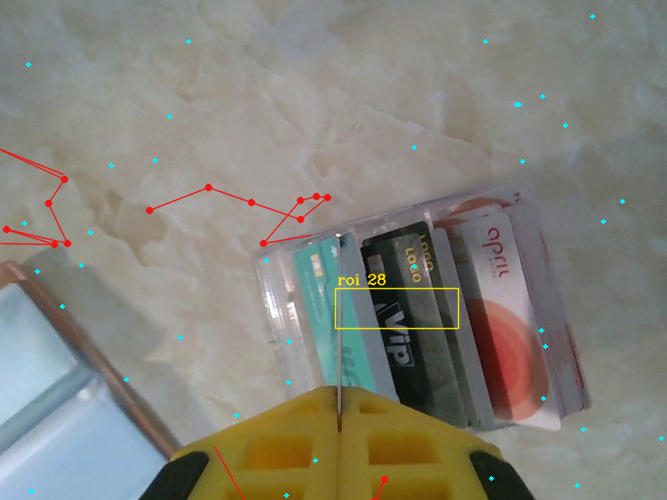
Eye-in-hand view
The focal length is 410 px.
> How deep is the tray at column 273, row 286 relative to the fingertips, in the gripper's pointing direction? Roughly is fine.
5 inches
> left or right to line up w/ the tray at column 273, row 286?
left
